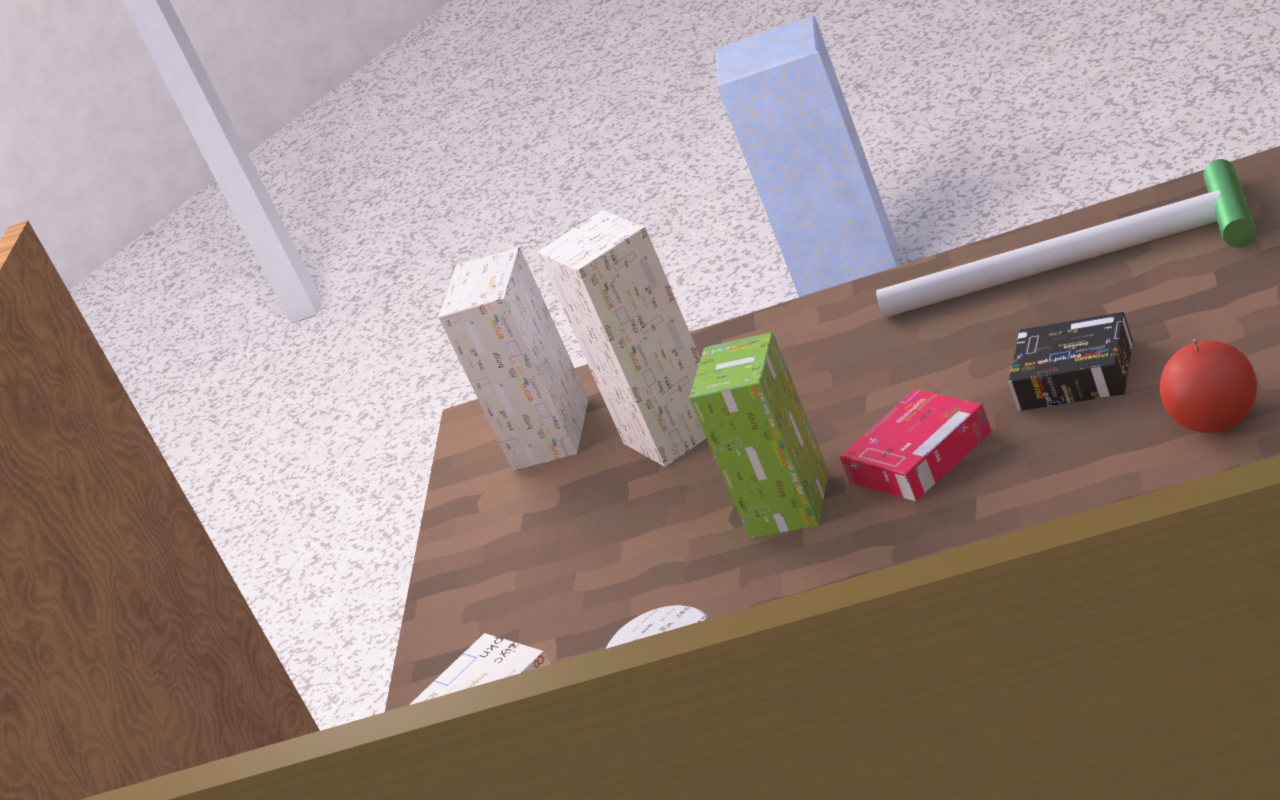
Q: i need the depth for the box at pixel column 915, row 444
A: From the lens, the box at pixel column 915, row 444 is about 1.77 metres away.
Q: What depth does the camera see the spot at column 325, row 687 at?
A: The image puts the spot at column 325, row 687 at a depth of 3.59 metres.
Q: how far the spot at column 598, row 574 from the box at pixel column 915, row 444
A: The segment joining the spot at column 598, row 574 and the box at pixel column 915, row 444 has a length of 0.27 metres.
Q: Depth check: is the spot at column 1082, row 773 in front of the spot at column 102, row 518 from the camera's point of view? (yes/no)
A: yes
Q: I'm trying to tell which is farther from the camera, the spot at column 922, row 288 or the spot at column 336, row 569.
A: Of the spot at column 922, row 288 and the spot at column 336, row 569, the more remote from the camera is the spot at column 336, row 569.
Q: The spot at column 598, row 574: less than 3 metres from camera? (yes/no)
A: yes
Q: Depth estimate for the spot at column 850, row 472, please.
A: The z-distance from the camera to the spot at column 850, row 472 is 1.80 metres.
